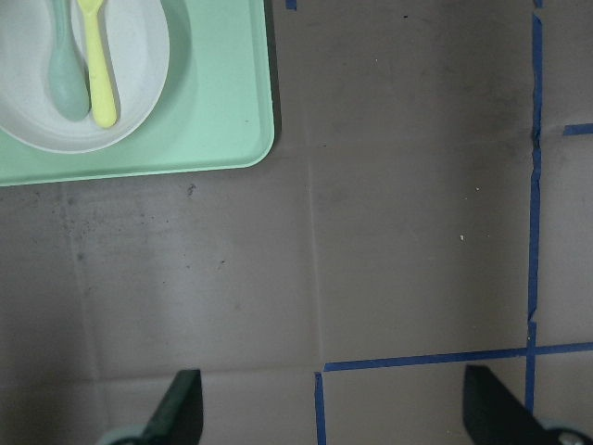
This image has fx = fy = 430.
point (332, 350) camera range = 47cm
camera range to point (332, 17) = 41cm
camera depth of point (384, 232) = 45cm
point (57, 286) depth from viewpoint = 45cm
